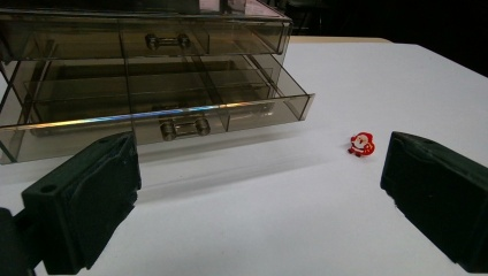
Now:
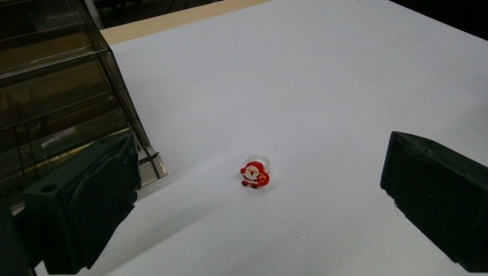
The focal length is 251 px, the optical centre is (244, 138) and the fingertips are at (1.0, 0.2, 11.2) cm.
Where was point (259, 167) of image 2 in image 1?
[369, 136]
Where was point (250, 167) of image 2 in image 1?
[361, 136]
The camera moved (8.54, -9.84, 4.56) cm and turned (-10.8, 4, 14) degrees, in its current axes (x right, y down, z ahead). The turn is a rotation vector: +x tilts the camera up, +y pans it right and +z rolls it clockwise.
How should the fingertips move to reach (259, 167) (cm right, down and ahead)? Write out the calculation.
Match in image 1: (369, 136)
Lens distortion: small
Corrected for the turn = (369, 136) rotated by (10.8, -4, -14) degrees = (341, 61)
Disparity in y = 61 − 167 = -106 px
Pixels from centre = 61 − 138 = -77 px
Depth = (focal length × move down − pixels from centre × move ahead) ÷ disparity = (251 × (-9.84) − (-77) × 4.56) ÷ (-106) = (-2469.84 − (-351.12)) ÷ (-106) = -2118.72 ÷ (-106) = 20.0 cm
Right of the camera = (x − centre x) × depth ÷ focal length = (259 − 244) × 20.0 ÷ 251 = 1.2 cm
Down from the camera = (y − centre y) × depth ÷ focal length = (167 − 138) × 20.0 ÷ 251 = 2.3 cm
From the fingertips = (right, down, depth) − fingertips = (1.2, 2.3, 20.0) − (1.0, 0.2, 11.2) = (0.2, 2.1, 8.8) cm
Is that point where the fingertips would close? no
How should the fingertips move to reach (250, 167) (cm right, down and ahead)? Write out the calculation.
Match in image 1: (361, 136)
Lens distortion: small
Corrected for the turn = (361, 136) rotated by (10.8, -4, -14) degrees = (334, 63)
Disparity in y = 63 − 167 = -104 px
Pixels from centre = 63 − 138 = -75 px
Depth = (focal length × move down − pixels from centre × move ahead) ÷ disparity = (251 × (-9.84) − (-75) × 4.56) ÷ (-104) = (-2469.84 − (-342)) ÷ (-104) = -2127.84 ÷ (-104) = 20.5 cm
Right of the camera = (x − centre x) × depth ÷ focal length = (250 − 244) × 20.5 ÷ 251 = 0.5 cm
Down from the camera = (y − centre y) × depth ÷ focal length = (167 − 138) × 20.5 ÷ 251 = 2.4 cm
From the fingertips = (right, down, depth) − fingertips = (0.5, 2.4, 20.5) − (1.0, 0.2, 11.2) = (-0.5, 2.2, 9.3) cm
Is that point where the fingertips would close? no
